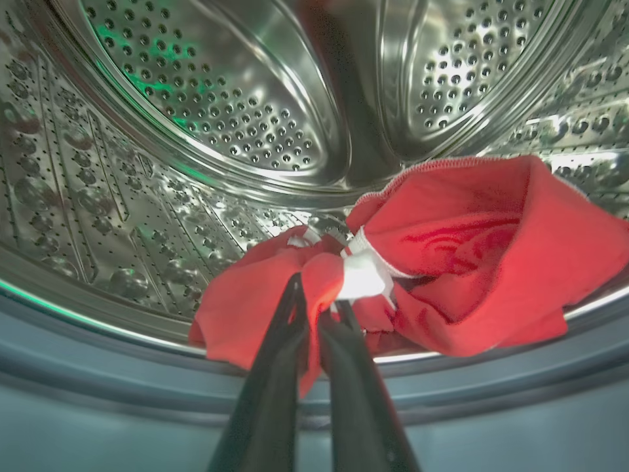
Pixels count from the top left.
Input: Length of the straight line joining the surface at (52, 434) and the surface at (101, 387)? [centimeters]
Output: 2.4 cm
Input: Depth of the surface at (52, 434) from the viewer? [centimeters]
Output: 11.1 cm
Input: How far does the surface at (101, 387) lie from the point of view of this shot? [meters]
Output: 0.134 m
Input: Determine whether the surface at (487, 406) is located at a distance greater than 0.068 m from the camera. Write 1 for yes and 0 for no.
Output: 1
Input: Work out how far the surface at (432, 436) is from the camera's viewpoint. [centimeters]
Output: 14.1 cm
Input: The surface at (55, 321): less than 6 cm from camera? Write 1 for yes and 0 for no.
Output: 0
